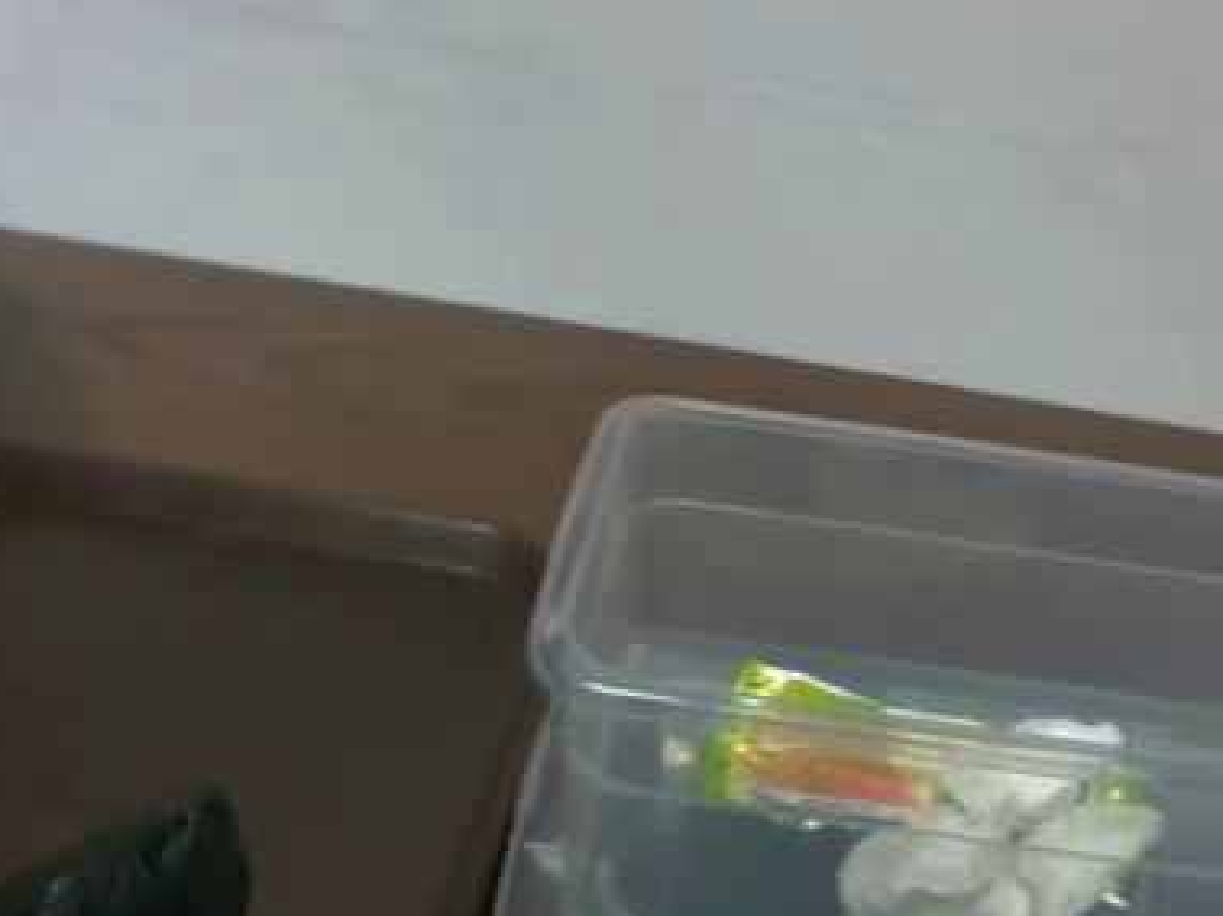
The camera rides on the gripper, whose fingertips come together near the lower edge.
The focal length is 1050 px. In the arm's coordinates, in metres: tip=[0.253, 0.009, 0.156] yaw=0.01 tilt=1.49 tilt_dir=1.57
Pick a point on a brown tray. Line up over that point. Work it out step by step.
Brown tray: pixel (50, 642)
Going straight down, the gripper lands: below the picture
Offset right in the picture ≈ -0.205 m
Offset up in the picture ≈ 0.197 m
Picture right, in the arm's axes = (cos(yaw), sin(yaw)) = (cos(0.01), sin(0.01)) = (1.000, 0.010)
Picture up, in the arm's axes = (-sin(yaw), cos(yaw)) = (-0.010, 1.000)
Move = offset right * picture right + offset up * picture up = -0.205 * (1.000, 0.010) + 0.197 * (-0.010, 1.000) = (-0.207, 0.195) m
Goal = tip + move = (0.253, 0.009) + (-0.207, 0.195) = (0.046, 0.204) m
Distance to move = sqrt((-0.207)^2 + 0.195^2) = 0.284 m
Lined up before moving (within 0.02 m)? 0.284 >= 0.02, so no
